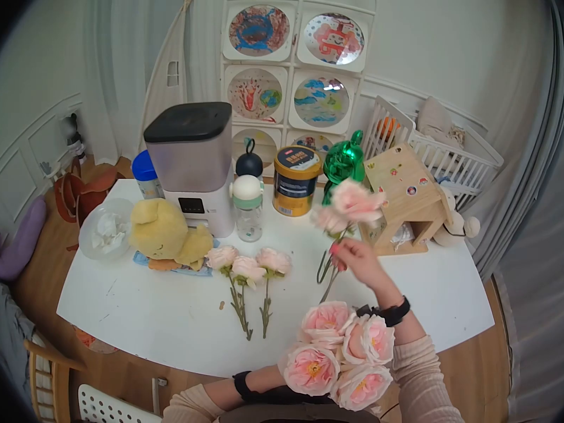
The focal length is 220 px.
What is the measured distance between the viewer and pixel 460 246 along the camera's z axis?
57.6 cm

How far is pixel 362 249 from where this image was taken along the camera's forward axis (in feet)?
1.134

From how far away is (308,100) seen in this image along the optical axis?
141.0cm

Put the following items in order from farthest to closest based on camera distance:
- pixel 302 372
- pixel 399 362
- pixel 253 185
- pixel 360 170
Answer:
pixel 360 170
pixel 253 185
pixel 399 362
pixel 302 372

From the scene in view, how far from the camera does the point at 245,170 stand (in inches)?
22.45

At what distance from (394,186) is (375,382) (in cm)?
45.5

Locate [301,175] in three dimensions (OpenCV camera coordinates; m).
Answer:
(0.049, -0.091, 0.547)

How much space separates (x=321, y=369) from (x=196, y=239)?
375mm

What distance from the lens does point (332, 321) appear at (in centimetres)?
26.8

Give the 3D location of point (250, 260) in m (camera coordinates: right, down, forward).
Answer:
(-0.072, 0.110, 0.480)

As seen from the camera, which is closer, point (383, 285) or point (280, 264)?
point (383, 285)

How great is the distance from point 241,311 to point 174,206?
272mm

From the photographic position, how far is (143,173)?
1.580 feet

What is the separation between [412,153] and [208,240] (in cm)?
58.4

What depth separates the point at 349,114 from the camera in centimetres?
144.8

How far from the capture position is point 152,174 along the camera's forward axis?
1.583 ft

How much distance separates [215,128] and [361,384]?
482mm

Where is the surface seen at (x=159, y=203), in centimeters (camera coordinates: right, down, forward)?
(-26.0, -1.6, 40.9)

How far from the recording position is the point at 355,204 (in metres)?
0.297

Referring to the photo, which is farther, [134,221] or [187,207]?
[187,207]

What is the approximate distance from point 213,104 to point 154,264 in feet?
1.355

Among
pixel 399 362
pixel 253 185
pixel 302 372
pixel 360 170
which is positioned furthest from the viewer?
pixel 360 170
